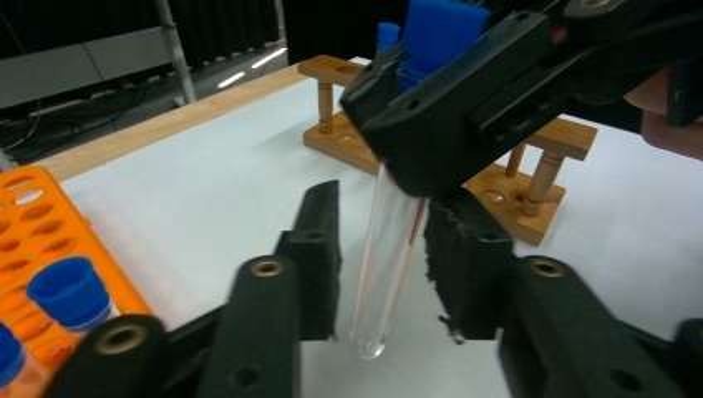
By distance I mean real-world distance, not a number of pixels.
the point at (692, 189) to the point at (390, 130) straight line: 0.401 meters
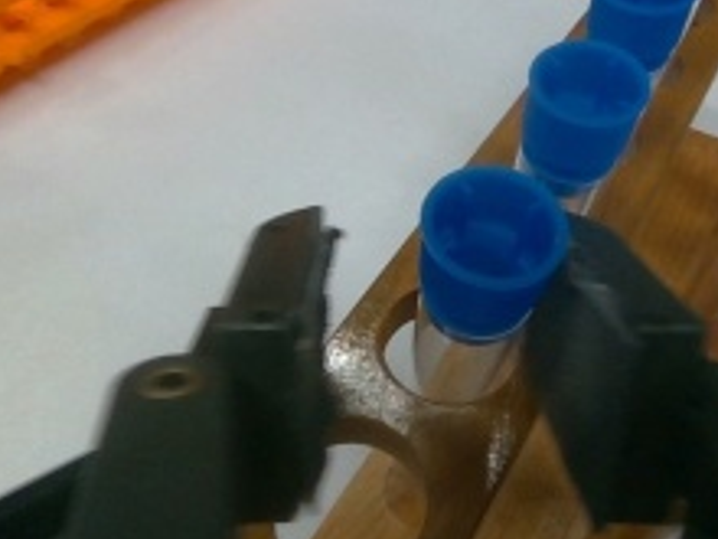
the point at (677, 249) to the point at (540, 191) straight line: 0.163 meters
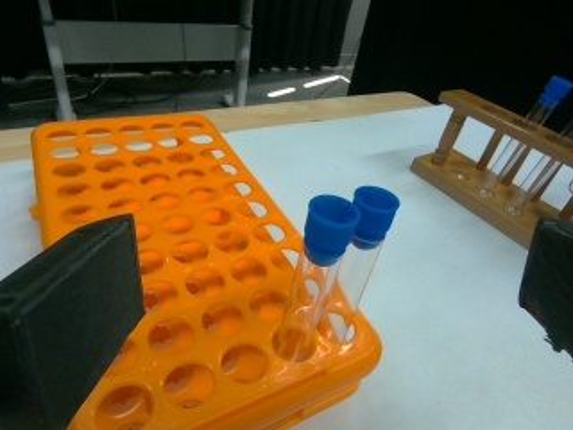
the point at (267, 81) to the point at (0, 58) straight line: 1.293 meters
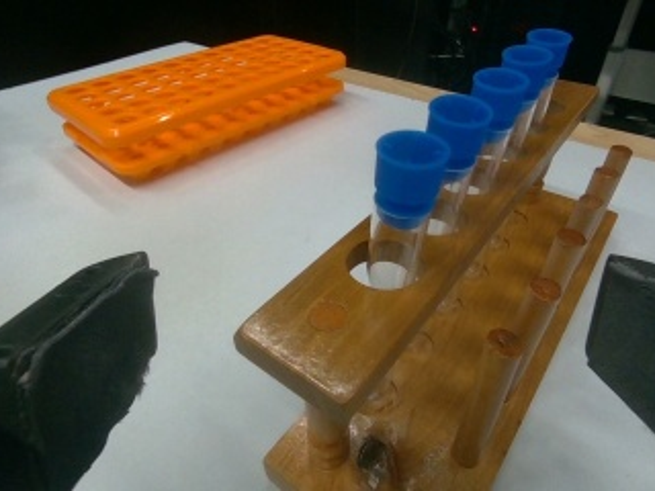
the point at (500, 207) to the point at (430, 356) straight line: 0.073 meters
